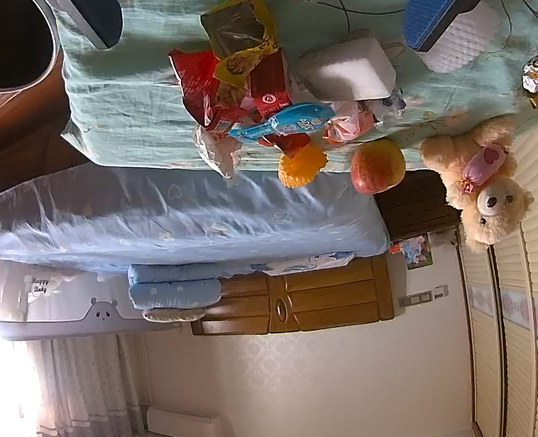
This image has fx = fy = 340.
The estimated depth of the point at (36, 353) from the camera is 2.01 m.
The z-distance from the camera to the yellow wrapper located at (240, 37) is 0.20 m.
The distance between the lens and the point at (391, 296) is 2.38 m.
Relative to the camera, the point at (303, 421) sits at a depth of 2.53 m.
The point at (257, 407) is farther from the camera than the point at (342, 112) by 2.40 m.
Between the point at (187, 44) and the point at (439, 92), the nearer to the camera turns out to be the point at (187, 44).
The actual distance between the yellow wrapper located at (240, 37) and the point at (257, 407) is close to 3.06 m.
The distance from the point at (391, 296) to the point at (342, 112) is 2.36 m.
